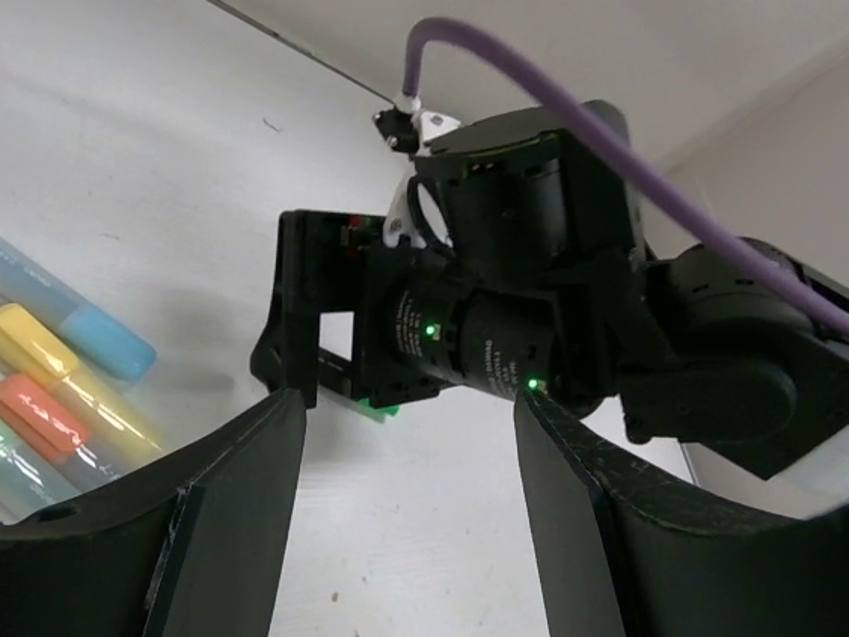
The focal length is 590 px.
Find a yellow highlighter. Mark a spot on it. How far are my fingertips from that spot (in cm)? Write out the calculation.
Where the fingertips would meet: at (407, 400), depth ≈ 14.9 cm
Yellow highlighter: at (9, 331), depth ≈ 27.6 cm
Ahead = object depth - fingertip depth = 27.6 - 14.9 = 12.7 cm
Right of the fingertips ≈ -19.4 cm
Down from the fingertips ≈ -1.8 cm
Straight-line distance = sqrt(ahead^2 + right^2 + down^2) = sqrt(12.7^2 + (-19.4)^2 + (-1.8)^2) = 23.3 cm
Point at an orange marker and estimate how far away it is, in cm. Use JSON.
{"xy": [36, 417], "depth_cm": 26.8}
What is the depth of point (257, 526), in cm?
10.9
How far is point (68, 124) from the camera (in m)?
0.36
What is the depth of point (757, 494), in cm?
76.2
